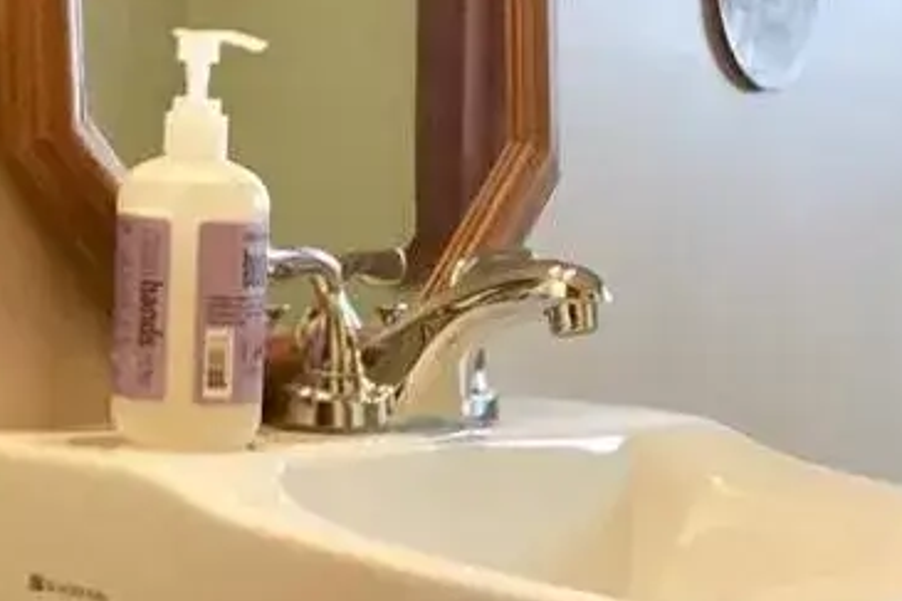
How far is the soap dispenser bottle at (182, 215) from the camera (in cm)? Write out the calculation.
Opposite edges: (200, 29), (185, 452)
True size ≈ 19.9 cm
Size in the image = √((200 - 185)² + (452 - 29)²) = 423 px
Focal length ≈ 3180 px
Depth = focal length · true size / size in the image = 3180 · 19.9 / 423 = 149.6 cm
